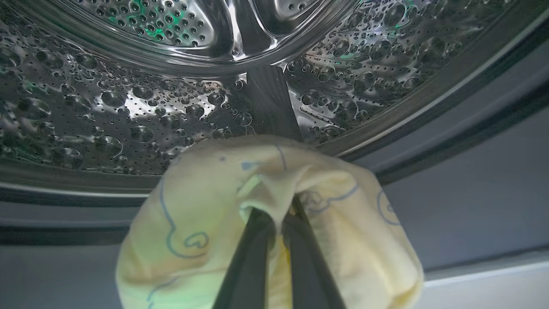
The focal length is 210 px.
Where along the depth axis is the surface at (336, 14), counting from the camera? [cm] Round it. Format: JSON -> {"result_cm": 27}
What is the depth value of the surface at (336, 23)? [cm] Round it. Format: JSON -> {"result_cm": 27}
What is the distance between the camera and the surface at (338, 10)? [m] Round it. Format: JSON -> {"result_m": 0.26}
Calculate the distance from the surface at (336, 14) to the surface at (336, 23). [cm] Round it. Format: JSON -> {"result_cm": 1}
